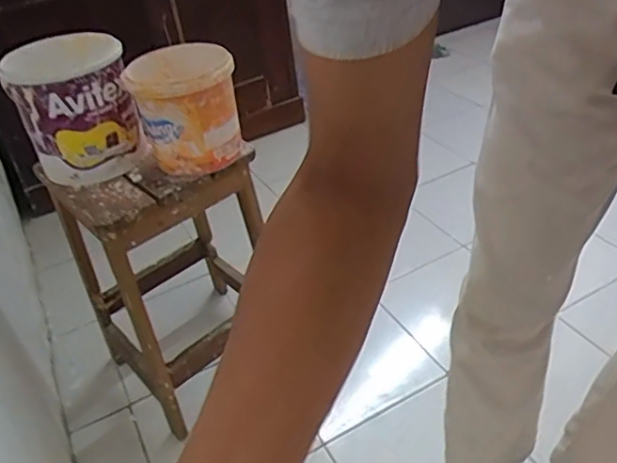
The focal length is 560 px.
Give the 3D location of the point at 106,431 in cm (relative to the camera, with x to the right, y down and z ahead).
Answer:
(-39.8, 39.4, 111.4)

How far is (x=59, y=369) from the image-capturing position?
122.7 centimetres

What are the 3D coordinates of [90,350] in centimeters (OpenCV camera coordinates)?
(-49.1, 26.8, 127.2)

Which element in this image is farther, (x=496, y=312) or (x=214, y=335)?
(x=214, y=335)

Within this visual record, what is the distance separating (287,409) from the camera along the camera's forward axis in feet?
1.010

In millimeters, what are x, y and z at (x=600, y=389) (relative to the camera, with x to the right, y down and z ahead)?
(386, 208, 747)

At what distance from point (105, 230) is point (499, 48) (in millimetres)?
574

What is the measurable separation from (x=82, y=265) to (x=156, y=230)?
0.296m

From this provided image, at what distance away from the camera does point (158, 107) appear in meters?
0.817

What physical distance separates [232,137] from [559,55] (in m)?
0.516

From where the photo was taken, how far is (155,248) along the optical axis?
4.001 feet

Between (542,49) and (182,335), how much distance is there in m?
0.988

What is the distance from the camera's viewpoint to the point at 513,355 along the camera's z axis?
67.4cm

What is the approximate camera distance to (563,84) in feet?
1.710

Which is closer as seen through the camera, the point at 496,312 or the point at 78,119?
the point at 496,312

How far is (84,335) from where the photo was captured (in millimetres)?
1308

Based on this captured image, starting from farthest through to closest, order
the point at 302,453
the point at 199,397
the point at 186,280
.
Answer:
1. the point at 186,280
2. the point at 199,397
3. the point at 302,453

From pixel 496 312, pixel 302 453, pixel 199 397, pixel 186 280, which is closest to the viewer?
pixel 302 453

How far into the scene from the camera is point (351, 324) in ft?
1.102

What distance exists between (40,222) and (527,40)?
1502 mm

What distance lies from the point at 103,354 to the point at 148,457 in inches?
11.77

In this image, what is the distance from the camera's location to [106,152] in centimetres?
87.7

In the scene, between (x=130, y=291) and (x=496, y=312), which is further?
(x=130, y=291)
